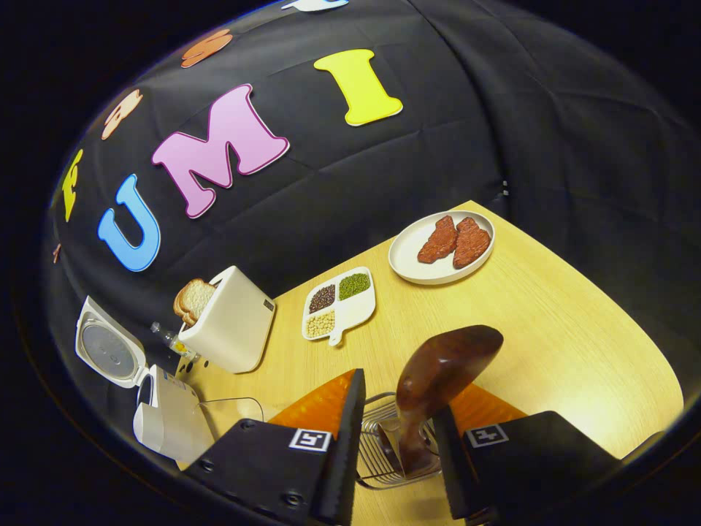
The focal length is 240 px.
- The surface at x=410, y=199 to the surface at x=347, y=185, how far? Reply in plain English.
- 179 mm or so.
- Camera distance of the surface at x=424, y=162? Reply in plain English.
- I'd say 560 mm.
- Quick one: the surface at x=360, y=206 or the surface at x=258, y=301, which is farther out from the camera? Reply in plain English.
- The farther one is the surface at x=360, y=206.
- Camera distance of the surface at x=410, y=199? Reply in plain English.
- I'd estimate 610 mm.
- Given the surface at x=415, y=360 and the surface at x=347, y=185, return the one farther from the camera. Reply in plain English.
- The surface at x=347, y=185 is deeper.
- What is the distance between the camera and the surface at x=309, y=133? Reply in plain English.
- The surface at x=309, y=133 sits about 490 mm away.
